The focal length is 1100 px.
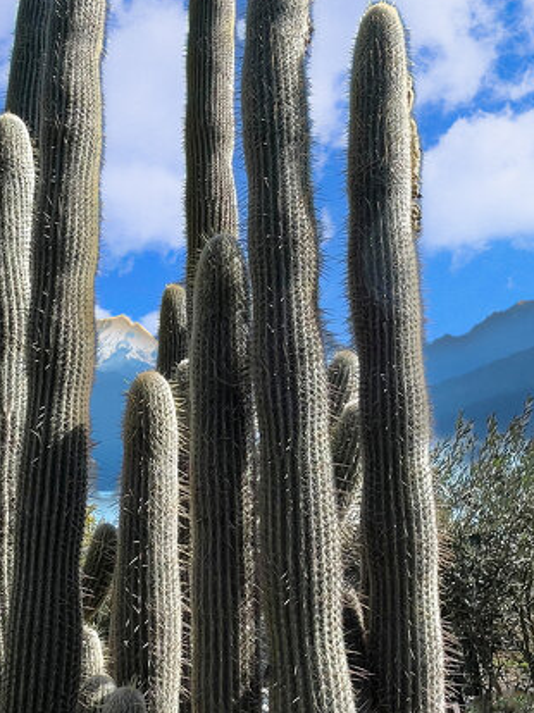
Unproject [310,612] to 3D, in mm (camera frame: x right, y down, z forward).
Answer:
(137, 796, 3387)

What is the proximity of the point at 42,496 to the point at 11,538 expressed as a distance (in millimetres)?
411

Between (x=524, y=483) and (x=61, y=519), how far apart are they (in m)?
3.42

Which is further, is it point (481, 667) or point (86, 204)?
point (481, 667)

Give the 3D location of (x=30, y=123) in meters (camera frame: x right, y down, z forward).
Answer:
(-1.13, -1.11, 5.32)

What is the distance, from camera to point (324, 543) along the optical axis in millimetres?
3484

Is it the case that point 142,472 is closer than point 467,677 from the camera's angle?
Yes

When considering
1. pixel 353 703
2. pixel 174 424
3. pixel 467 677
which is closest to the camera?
pixel 353 703

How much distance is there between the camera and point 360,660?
3.66 meters

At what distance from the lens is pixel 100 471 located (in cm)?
419

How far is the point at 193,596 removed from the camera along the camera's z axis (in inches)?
147

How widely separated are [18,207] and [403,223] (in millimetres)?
1680

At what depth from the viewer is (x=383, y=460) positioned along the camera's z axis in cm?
375

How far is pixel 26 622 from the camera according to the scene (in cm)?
381

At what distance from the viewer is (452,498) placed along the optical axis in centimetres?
674

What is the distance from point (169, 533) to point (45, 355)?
2.72 feet

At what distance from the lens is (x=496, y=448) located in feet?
22.5

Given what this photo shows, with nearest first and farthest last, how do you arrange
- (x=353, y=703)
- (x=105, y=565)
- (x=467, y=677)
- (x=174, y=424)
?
(x=353, y=703) < (x=174, y=424) < (x=105, y=565) < (x=467, y=677)

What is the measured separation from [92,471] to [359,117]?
1636 mm

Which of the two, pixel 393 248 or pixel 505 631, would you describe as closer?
pixel 393 248

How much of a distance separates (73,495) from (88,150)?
137 cm

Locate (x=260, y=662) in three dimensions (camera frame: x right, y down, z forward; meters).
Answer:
(-0.02, 1.06, 3.77)

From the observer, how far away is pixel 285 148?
3841 millimetres
